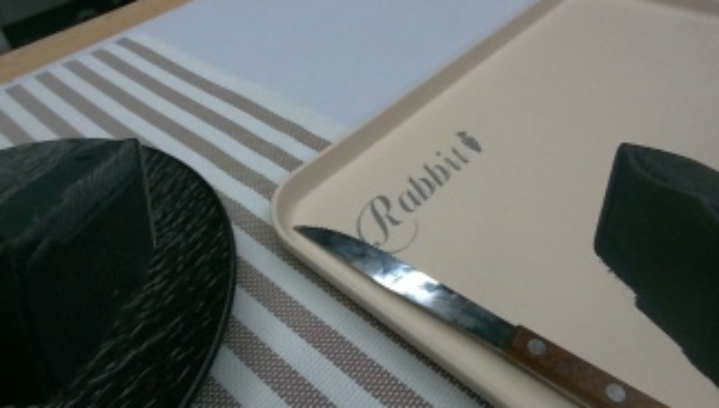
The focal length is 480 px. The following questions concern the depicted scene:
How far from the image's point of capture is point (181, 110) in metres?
0.312

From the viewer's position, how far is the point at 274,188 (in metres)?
0.258

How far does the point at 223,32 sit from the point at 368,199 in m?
0.235

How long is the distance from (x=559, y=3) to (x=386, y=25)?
14.8 cm

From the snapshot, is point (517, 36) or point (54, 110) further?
point (517, 36)

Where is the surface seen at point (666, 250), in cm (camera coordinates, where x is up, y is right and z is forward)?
(-0.7, 4.6, 7.5)

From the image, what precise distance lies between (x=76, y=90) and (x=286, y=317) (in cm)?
25.2

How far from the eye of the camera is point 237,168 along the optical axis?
268mm

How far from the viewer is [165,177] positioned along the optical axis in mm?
237

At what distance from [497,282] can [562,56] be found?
207mm

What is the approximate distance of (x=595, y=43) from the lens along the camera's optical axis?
0.354 meters

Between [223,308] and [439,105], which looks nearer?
[223,308]

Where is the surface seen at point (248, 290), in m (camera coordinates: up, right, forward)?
(-0.038, -0.050, 0.214)

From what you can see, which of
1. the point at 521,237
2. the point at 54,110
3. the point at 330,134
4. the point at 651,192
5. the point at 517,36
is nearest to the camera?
the point at 651,192

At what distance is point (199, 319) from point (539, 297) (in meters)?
0.138

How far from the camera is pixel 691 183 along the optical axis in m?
0.073

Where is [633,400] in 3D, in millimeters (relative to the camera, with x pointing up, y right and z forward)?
(-66, 92, 169)

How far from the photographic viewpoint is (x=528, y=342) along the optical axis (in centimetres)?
18.5

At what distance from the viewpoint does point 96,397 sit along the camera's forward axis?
0.169 meters

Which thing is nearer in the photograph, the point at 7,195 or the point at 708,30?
the point at 7,195

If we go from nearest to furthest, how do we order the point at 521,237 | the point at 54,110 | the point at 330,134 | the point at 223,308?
the point at 223,308 < the point at 521,237 < the point at 330,134 < the point at 54,110

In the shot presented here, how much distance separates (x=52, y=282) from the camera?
6.2 cm

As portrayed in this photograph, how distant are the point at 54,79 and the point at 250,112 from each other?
0.546ft
